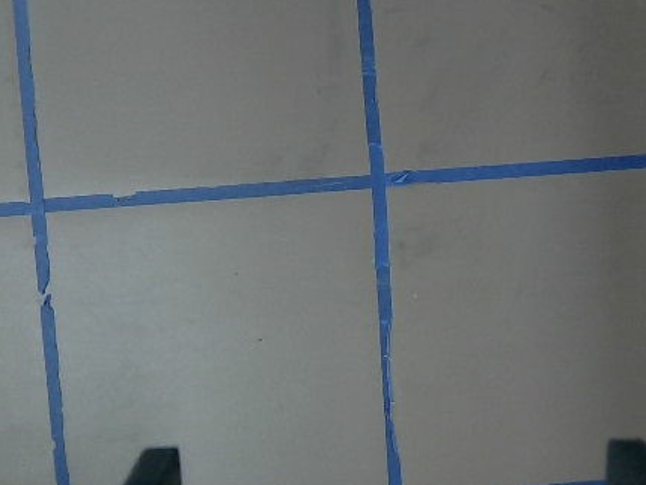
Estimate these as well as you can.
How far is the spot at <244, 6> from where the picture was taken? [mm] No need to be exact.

Along the camera's viewing axis, the spot at <244, 6> is 484 millimetres out.

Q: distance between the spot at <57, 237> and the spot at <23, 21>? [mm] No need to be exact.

In the real scene, the spot at <57, 237> and the spot at <23, 21> are separated by 153 millimetres, point to point.

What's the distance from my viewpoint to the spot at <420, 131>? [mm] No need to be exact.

From the look of it, the spot at <420, 131> is 494 millimetres from the camera.

